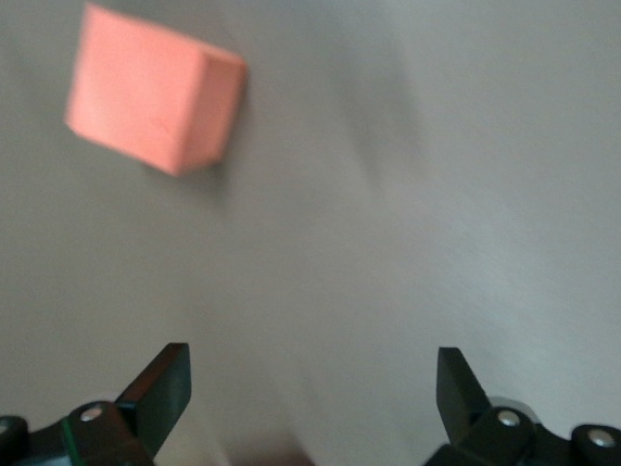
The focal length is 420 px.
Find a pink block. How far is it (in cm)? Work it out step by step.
Location: (155, 96)
Edges: (129, 155), (170, 30)
Apparent size = sqrt((170 - 129)**2 + (155 - 30)**2) = 132 px
Real size ~ 6.6 cm
Depth = focal length * real size / apparent size = 420 * 6.6 / 132 = 21.0 cm
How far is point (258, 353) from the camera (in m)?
0.302
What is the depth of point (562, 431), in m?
0.287
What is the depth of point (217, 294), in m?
0.294
